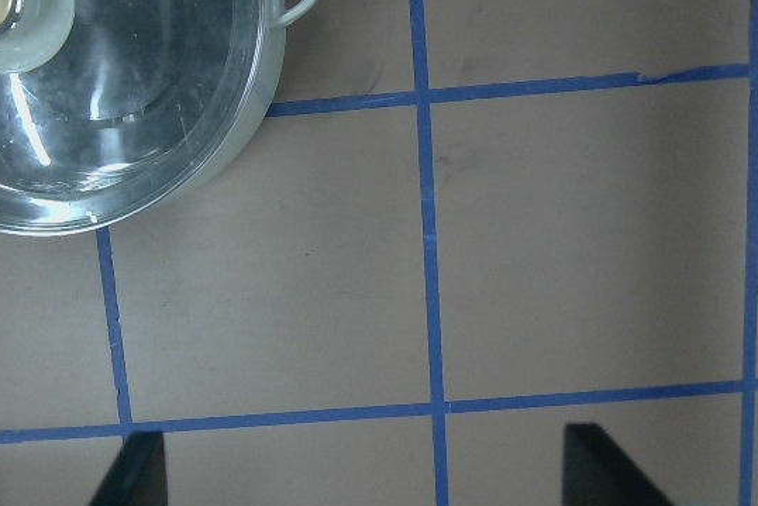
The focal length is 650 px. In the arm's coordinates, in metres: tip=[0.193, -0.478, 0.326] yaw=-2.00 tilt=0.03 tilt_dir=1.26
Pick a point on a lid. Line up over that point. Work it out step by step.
Lid: pixel (58, 16)
Where the gripper would land: (342, 236)
Offset right in the image ≈ -0.134 m
Offset up in the image ≈ 0.132 m
Image right, in the arm's axes = (cos(yaw), sin(yaw)) = (cos(-2.00), sin(-2.00)) = (-0.416, -0.909)
Image up, in the arm's axes = (-sin(yaw), cos(yaw)) = (0.909, -0.416)
Move = offset right * image right + offset up * image up = -0.134 * (-0.416, -0.909) + 0.132 * (0.909, -0.416) = (0.176, 0.067) m
Target = tip + move = (0.193, -0.478) + (0.176, 0.067) = (0.369, -0.411) m
Length of the move = sqrt(0.176^2 + 0.067^2) = 0.188 m
Already lined up (within 0.02 m)? 0.188 >= 0.02, so no
